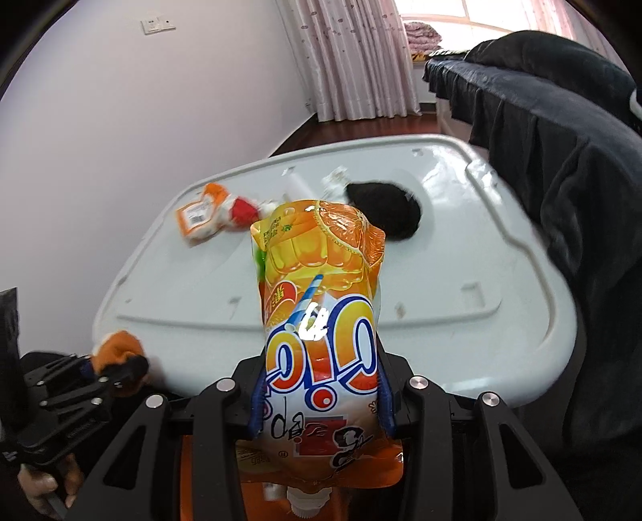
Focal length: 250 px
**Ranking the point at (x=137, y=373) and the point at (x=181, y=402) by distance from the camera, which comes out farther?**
The point at (x=137, y=373).

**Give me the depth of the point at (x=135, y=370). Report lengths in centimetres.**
14.3 centimeters.

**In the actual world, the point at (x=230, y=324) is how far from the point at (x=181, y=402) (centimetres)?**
15.7 centimeters.

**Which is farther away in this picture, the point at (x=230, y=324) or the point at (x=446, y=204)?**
The point at (x=446, y=204).

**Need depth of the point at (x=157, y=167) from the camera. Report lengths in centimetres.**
62.5 centimeters.

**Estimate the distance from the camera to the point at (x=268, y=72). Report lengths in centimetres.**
108.4 centimeters.

